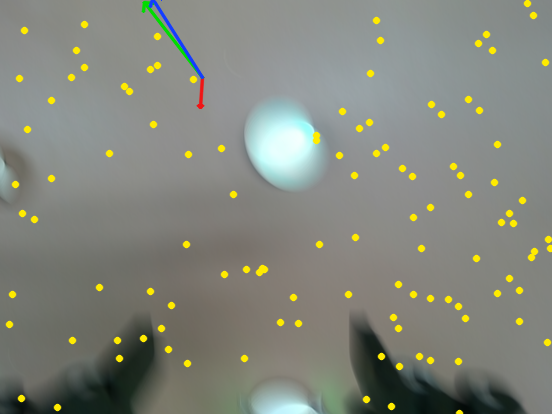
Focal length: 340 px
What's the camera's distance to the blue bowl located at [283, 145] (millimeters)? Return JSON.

{"result_mm": 607}

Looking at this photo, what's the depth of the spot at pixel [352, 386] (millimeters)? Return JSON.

{"result_mm": 718}

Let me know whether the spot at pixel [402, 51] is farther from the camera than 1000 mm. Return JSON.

{"result": false}

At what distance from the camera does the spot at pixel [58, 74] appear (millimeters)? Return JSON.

{"result_mm": 600}

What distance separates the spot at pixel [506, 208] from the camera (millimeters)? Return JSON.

{"result_mm": 623}

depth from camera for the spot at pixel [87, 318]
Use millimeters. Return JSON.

{"result_mm": 707}

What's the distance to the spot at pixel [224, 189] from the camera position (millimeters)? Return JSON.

{"result_mm": 636}

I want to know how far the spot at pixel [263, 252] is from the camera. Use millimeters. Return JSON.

{"result_mm": 660}

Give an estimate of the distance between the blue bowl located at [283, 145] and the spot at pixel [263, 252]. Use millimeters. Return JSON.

{"result_mm": 212}

